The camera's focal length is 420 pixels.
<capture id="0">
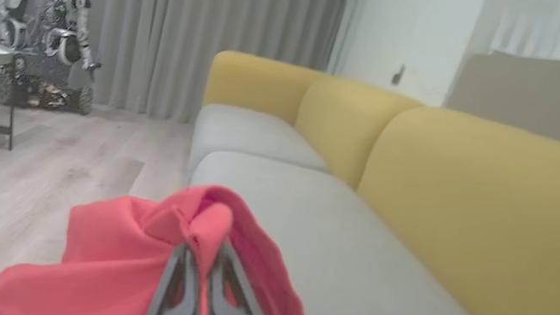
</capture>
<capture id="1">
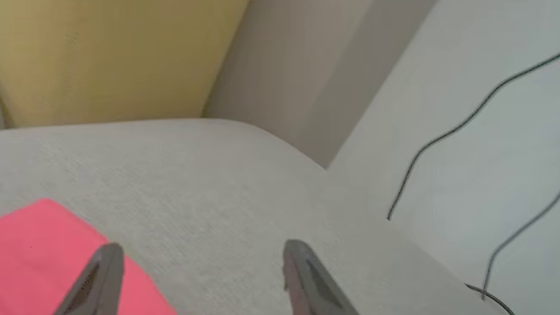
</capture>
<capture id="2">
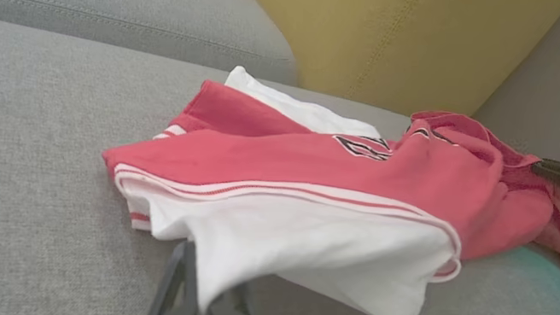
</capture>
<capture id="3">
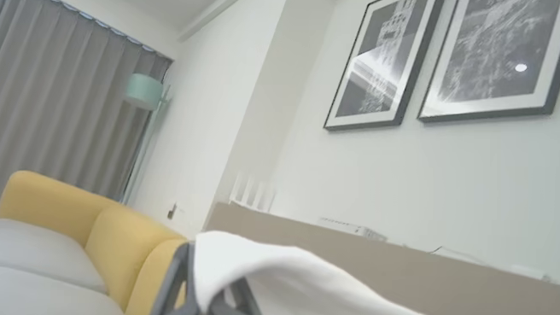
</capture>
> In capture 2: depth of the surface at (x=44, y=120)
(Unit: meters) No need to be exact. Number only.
0.2
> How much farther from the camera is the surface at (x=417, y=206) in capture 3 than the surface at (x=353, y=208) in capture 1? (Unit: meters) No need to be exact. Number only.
0.9
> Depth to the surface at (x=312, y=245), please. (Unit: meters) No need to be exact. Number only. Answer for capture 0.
0.9
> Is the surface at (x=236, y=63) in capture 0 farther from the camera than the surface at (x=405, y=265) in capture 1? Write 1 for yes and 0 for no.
1
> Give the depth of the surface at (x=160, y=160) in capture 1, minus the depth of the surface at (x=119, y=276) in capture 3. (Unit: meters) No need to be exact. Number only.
-1.3
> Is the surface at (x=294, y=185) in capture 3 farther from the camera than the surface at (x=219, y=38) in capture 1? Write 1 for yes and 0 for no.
1
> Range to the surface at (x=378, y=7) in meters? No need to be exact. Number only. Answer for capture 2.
0.6
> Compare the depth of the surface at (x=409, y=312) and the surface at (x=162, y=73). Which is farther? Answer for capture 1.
surface at (x=162, y=73)
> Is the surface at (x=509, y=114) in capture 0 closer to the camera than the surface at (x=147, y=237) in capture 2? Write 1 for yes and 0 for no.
0
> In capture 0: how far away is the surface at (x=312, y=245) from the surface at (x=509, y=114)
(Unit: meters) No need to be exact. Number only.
1.0
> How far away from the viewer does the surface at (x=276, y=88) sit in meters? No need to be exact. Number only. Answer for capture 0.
2.8
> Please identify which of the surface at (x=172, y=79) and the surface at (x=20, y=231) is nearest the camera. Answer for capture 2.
surface at (x=20, y=231)
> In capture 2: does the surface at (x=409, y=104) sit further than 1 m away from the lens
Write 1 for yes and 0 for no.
0
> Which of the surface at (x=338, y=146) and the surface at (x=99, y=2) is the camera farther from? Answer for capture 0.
surface at (x=99, y=2)
